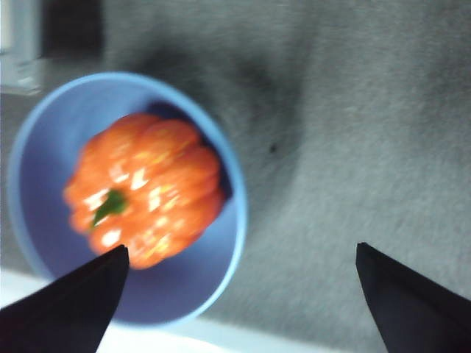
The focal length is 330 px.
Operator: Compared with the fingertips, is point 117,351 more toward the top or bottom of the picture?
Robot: bottom
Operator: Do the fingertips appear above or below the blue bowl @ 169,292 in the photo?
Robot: above
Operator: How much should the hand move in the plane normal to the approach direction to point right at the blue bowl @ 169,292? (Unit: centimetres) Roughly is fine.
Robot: 4 cm to the left, 6 cm down
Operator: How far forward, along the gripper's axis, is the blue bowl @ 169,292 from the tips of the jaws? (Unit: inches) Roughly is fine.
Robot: 2 in
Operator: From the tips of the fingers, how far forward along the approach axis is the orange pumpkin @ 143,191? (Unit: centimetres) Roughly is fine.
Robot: 5 cm
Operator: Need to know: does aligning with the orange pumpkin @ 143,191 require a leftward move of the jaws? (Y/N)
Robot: Y
